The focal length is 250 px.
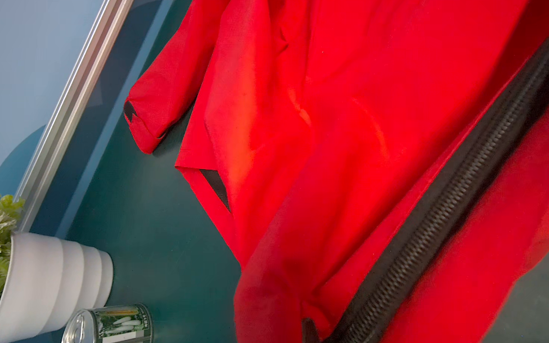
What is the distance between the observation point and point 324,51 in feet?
0.841

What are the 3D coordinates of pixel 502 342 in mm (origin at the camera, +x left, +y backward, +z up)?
(-136, -133, -95)

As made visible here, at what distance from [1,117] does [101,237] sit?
8.81 inches

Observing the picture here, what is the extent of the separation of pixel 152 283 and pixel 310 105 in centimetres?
28.3

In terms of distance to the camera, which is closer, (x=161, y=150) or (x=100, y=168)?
(x=161, y=150)

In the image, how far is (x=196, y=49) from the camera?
0.338 m

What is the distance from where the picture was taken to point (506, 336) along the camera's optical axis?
13.3cm

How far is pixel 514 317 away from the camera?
0.134 m

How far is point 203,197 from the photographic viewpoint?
31.3 cm

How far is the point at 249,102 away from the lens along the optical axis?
0.249 m

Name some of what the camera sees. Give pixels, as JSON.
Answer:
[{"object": "black zipper", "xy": [455, 193]}]

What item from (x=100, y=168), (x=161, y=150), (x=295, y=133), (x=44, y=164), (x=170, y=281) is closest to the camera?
(x=295, y=133)

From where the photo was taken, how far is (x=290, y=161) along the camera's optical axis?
0.237m

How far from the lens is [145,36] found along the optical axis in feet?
1.685

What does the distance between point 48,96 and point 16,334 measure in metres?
0.336

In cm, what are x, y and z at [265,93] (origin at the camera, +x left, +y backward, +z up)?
(0.8, -25.8, 7.2)

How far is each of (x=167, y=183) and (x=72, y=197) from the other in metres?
0.273

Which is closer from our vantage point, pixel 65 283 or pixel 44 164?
pixel 65 283
